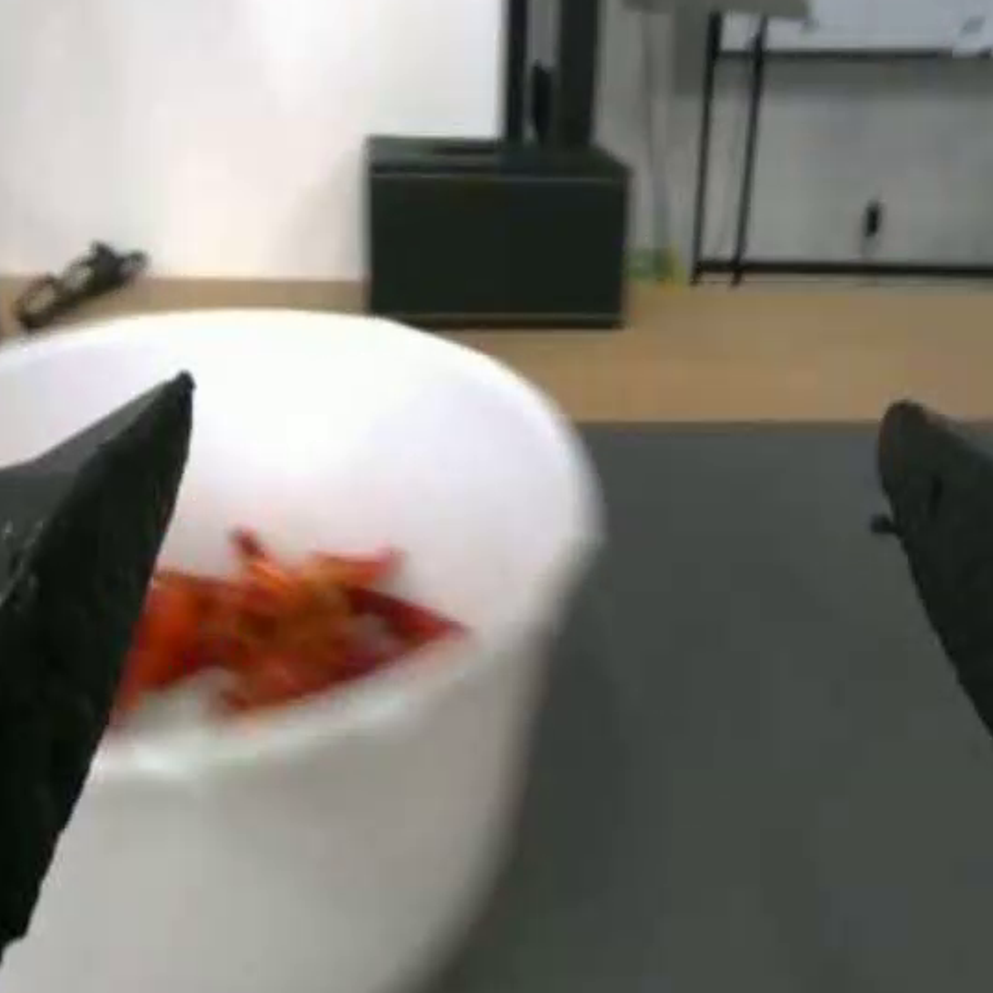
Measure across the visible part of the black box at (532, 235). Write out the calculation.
True size ≈ 19.3 cm
Edges: (368, 230), (625, 238)
Apparent size = √((625 - 368)² + (238 - 230)²) = 257 px
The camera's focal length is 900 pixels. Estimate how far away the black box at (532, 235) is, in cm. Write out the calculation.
Distance from the camera = focal length × true size / apparent size = 900 × 19.3 / 257 = 67.6 cm
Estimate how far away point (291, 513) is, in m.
0.38
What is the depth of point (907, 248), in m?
3.15
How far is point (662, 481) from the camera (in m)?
0.50
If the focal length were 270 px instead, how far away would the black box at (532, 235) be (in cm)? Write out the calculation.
Distance from the camera = focal length × true size / apparent size = 270 × 19.3 / 257 = 20.3 cm
